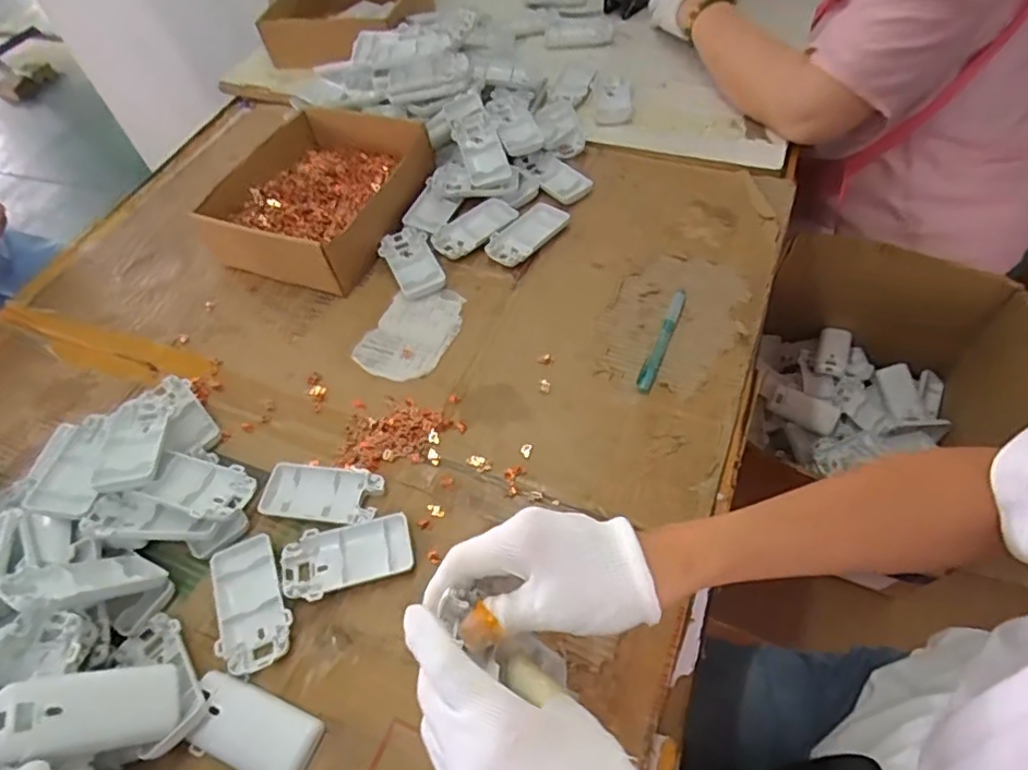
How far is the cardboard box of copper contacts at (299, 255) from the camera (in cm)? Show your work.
Edge pixels: (249, 272), (402, 119)
Physical size across the view ≈ 24.4 cm
Apparent size = √((402 − 249)² + (272 − 119)²) = 216 px
Focal length ≈ 620 px
Distance from the camera = focal length × physical size ÷ apparent size = 620 × 24.4 ÷ 216 = 70.0 cm
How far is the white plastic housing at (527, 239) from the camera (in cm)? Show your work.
Edge pixels: (493, 261), (557, 208)
Physical size across the view ≈ 8.8 cm
Apparent size = √((557 − 493)² + (261 − 208)²) = 83 px
Distance from the camera = focal length × physical size ÷ apparent size = 620 × 8.8 ÷ 83 = 65.7 cm
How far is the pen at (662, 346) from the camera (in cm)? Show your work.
Edge pixels: (682, 289), (640, 393)
Physical size across the view ≈ 10.4 cm
Apparent size = √((682 − 640)² + (393 − 289)²) = 112 px
Distance from the camera = focal length × physical size ÷ apparent size = 620 × 10.4 ÷ 112 = 57.6 cm
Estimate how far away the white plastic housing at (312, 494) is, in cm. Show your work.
Edge pixels: (268, 479), (383, 492)
Physical size across the view ≈ 9.4 cm
Apparent size = √((383 − 268)² + (492 − 479)²) = 116 px
Distance from the camera = focal length × physical size ÷ apparent size = 620 × 9.4 ÷ 116 = 50.2 cm
